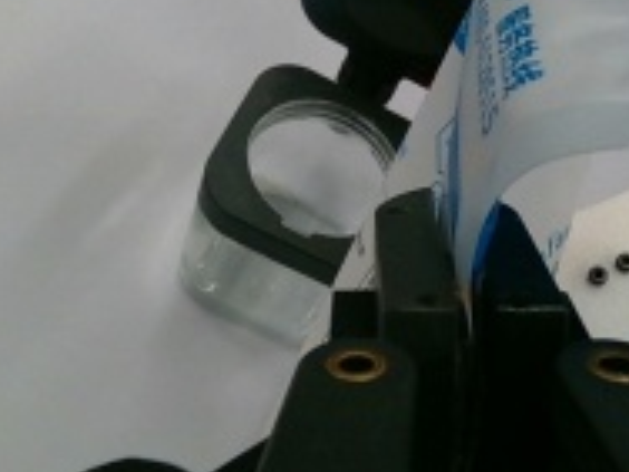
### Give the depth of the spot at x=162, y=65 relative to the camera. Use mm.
361 millimeters

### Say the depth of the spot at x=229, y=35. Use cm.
38.2 centimeters

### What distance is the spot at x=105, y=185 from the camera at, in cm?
32.3 centimeters

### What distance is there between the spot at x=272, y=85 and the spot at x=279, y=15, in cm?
14.6 centimeters

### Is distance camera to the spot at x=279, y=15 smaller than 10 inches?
Nope

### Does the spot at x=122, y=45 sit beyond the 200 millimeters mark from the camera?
Yep

